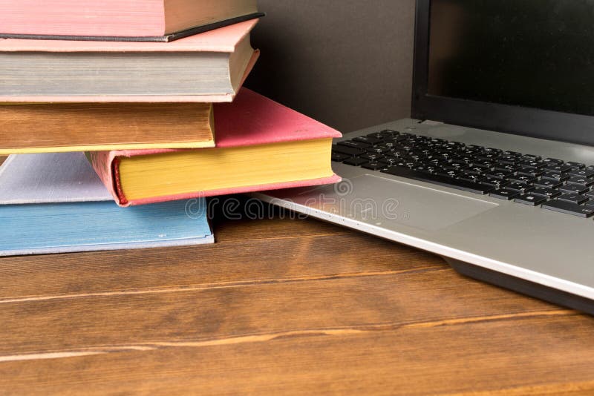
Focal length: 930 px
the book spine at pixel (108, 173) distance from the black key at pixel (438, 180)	21.6 cm.
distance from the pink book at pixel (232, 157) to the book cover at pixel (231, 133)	1.9 cm.
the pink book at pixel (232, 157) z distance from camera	57.5 cm.
